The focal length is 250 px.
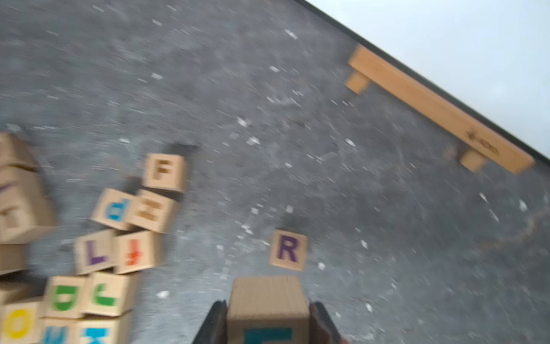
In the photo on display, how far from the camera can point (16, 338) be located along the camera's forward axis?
0.202m

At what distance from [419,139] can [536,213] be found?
153 mm

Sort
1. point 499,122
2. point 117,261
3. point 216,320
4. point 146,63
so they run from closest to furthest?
1. point 216,320
2. point 117,261
3. point 499,122
4. point 146,63

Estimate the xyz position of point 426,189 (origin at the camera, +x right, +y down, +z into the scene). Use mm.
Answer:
(172, 18, 290)

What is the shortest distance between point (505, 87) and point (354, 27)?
146mm

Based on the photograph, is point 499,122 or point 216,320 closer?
point 216,320

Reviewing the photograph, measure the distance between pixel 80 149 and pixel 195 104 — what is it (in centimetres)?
12.5

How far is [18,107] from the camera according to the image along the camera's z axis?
0.884 ft

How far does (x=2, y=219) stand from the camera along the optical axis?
0.218 metres

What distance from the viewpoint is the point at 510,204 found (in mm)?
295

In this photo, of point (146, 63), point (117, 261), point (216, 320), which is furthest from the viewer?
point (146, 63)

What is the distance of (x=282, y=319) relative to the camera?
90 mm

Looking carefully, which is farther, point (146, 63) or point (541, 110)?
point (146, 63)

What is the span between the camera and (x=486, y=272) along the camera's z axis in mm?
276

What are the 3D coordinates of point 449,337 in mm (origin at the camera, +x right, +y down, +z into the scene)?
(175, 155, 259)

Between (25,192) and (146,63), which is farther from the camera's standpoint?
(146,63)

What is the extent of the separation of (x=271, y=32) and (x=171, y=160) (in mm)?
194

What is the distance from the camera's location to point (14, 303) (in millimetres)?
208

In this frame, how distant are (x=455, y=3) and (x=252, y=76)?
0.658 feet

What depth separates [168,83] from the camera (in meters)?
0.290

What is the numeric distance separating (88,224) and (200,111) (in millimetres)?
154

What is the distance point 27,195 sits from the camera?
8.91 inches

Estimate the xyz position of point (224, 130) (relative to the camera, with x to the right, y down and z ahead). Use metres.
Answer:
(-0.057, -0.043, 0.284)
